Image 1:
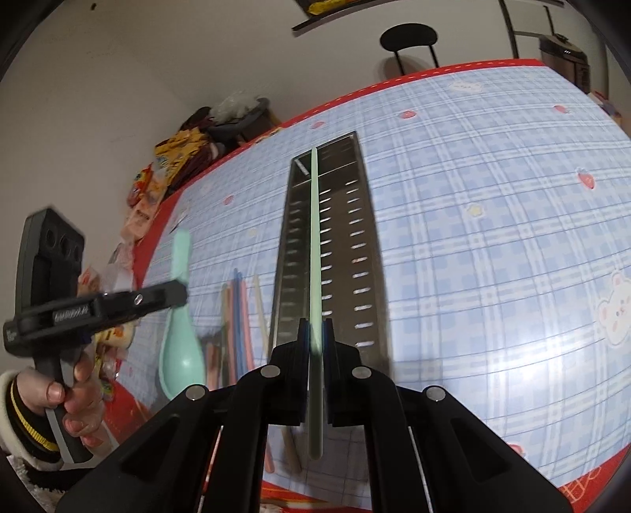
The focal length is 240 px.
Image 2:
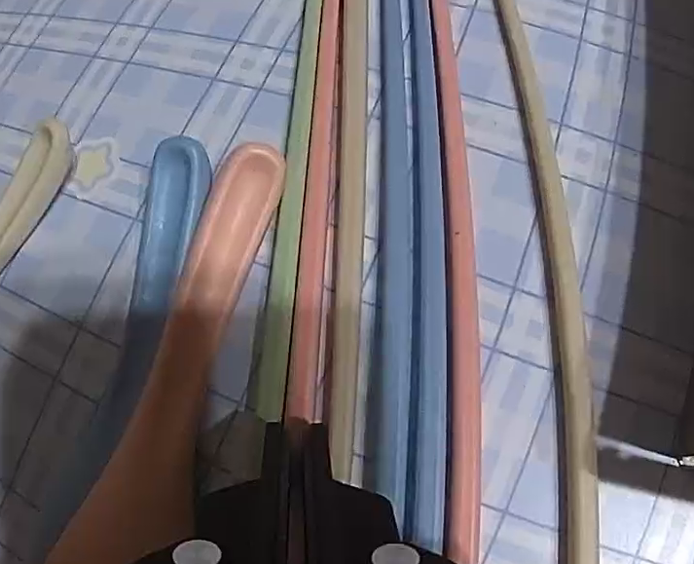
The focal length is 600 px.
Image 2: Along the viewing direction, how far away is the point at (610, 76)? Around 6.3 inches.
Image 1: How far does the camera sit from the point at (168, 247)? Around 20.3 inches.
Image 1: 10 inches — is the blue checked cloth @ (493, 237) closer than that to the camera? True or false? True.
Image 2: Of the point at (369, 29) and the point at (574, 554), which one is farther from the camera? The point at (369, 29).
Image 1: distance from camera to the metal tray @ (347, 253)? Around 9.4 inches.
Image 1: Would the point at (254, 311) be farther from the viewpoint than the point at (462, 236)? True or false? True.
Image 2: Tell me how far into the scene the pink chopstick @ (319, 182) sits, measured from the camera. Around 6.1 inches.
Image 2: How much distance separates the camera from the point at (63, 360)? Around 5.9 inches.
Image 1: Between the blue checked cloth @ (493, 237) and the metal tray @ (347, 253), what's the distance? Around 5.6 inches.
